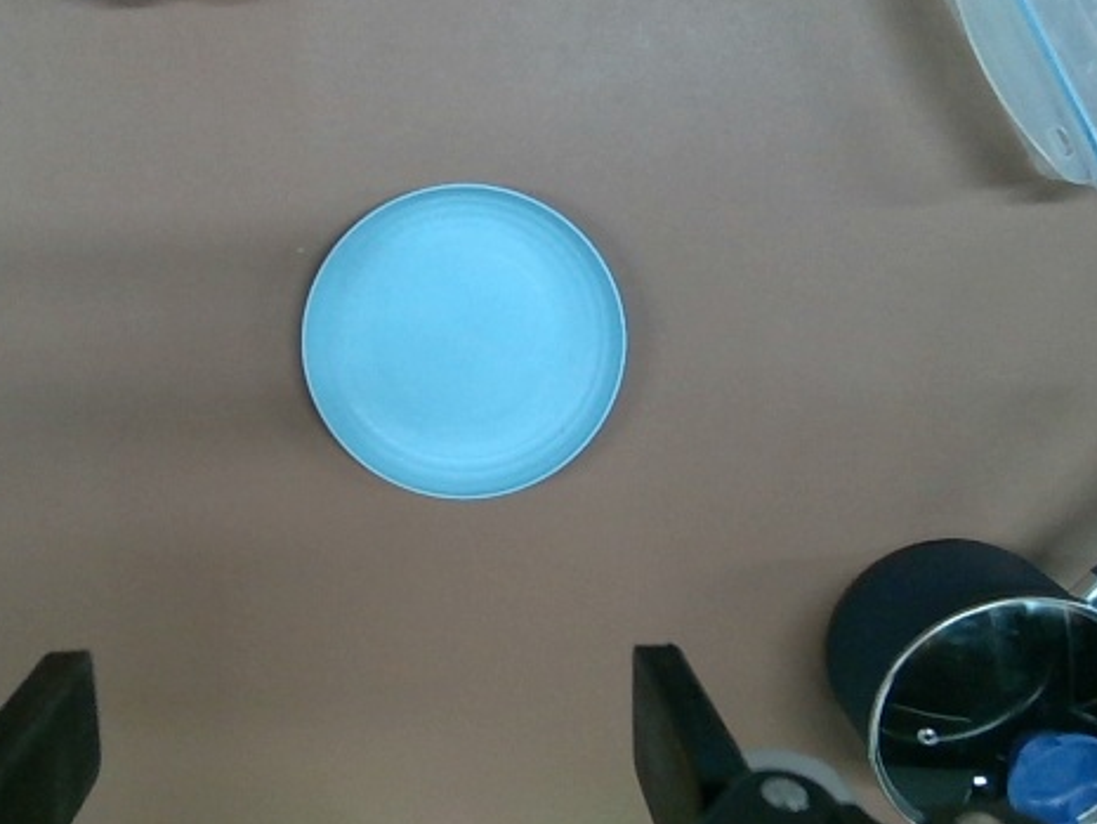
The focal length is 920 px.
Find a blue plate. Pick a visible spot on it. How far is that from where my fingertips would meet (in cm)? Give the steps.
Where the fingertips would meet: at (367, 659), depth ≈ 16.4 cm
Blue plate: at (465, 324), depth ≈ 57.6 cm
Forward = object depth - fingertip depth = 57.6 - 16.4 = 41.2 cm
Right of the fingertips ≈ 3.5 cm
Down from the fingertips ≈ -6.1 cm
Total distance = √(forward² + right² + down²) = √(41.2² + 3.5² + (-6.1)²) = 41.8 cm
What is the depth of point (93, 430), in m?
0.602
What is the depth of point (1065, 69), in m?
0.485
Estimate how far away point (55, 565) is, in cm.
62.5
